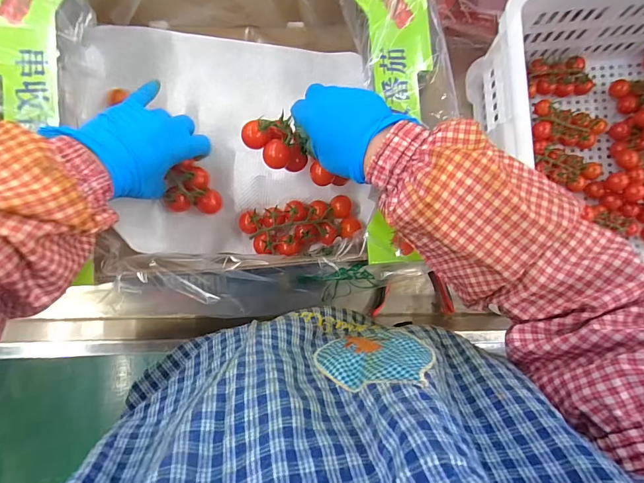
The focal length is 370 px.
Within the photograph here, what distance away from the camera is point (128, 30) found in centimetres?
40.4

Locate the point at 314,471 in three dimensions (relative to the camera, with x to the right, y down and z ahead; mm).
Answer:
(-3, 102, 164)

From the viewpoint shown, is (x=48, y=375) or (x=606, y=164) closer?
(x=606, y=164)

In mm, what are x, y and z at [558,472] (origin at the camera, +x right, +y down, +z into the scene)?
(109, 106, 171)

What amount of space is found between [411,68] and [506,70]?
0.169m

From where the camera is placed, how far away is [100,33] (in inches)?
15.55

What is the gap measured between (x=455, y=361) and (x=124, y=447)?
223 millimetres

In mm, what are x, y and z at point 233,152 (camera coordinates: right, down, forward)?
(-98, -99, 410)

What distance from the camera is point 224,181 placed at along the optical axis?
41.0 centimetres

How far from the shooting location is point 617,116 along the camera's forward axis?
0.575 meters

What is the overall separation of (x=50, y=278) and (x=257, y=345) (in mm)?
145

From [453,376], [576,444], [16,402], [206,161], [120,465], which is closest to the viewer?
[576,444]

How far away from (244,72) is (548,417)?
0.422m

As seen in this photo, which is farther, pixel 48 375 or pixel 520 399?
pixel 48 375

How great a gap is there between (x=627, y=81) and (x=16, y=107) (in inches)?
29.97

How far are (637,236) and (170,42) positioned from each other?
2.284 feet

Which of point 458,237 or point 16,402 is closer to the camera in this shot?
point 458,237

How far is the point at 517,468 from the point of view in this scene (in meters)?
0.178

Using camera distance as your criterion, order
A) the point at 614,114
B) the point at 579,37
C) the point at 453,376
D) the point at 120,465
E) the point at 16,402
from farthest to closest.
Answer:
the point at 16,402 → the point at 614,114 → the point at 579,37 → the point at 453,376 → the point at 120,465

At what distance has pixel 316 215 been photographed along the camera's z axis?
1.336 ft

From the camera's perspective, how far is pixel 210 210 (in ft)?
1.263

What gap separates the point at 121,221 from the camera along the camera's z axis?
14.88 inches

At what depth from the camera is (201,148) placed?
367 mm
